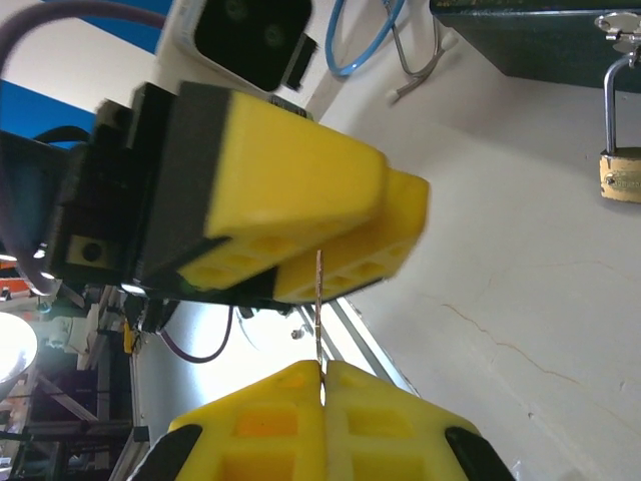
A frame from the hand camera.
Q1. Between the padlock at (623, 172) and the silver clasp at (616, 22), what's closest to the camera?
A1. the silver clasp

Q2. Between the spot at pixel (266, 149) and the spot at pixel (390, 58), what's closest to the camera?
A2. the spot at pixel (266, 149)

Q3. Between the spot at pixel (584, 283) and the spot at pixel (560, 83), what's closest to the camera?
A3. the spot at pixel (584, 283)

Q4. Between the spot at pixel (377, 155) and the spot at pixel (636, 182), what's closest to the camera?
A4. the spot at pixel (377, 155)

Q5. Tell me the distance from the camera to the spot at pixel (492, 170).
A5. 27.9 centimeters

Q6. How much is the distance from the silver clasp at (616, 22) to the padlock at (623, 172)?
A6. 7.2 centimeters

